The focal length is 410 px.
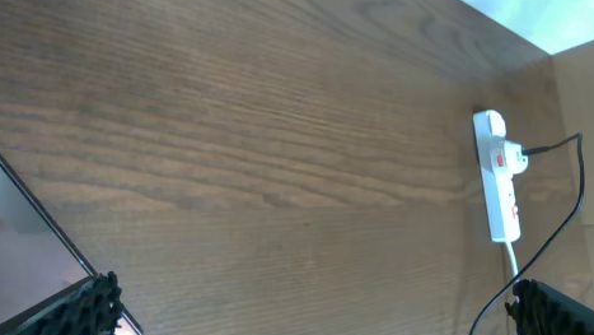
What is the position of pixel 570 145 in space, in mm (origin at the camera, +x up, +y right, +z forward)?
(51, 647, 928)

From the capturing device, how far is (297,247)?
1.289 ft

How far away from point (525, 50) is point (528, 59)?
0.80 inches

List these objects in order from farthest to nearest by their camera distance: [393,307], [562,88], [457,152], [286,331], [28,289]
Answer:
[562,88] > [457,152] > [393,307] > [286,331] > [28,289]

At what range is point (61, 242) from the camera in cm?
26.7

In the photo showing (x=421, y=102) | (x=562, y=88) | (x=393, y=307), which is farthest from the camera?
(x=562, y=88)

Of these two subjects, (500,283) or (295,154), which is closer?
(295,154)

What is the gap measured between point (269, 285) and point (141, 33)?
0.234 meters

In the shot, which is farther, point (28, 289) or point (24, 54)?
point (24, 54)

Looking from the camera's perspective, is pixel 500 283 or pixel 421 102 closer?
pixel 421 102

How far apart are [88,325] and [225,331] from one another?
26.6 centimetres

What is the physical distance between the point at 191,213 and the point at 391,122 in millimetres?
287

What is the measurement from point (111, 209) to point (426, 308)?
37.9 centimetres

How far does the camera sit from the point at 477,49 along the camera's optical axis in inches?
28.10

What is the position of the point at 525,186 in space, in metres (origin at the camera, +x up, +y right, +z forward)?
(-0.036, 0.429, 0.745)

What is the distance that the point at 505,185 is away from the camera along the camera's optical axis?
62.6 centimetres

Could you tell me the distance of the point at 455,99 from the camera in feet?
2.071

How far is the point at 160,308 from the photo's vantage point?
308 millimetres

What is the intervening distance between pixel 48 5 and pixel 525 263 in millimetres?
745

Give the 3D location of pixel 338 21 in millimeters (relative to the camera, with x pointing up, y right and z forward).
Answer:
(174, 50, 486)

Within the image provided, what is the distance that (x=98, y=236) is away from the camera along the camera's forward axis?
0.951 ft

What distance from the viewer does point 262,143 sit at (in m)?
0.387

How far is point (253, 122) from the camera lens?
1.261 ft
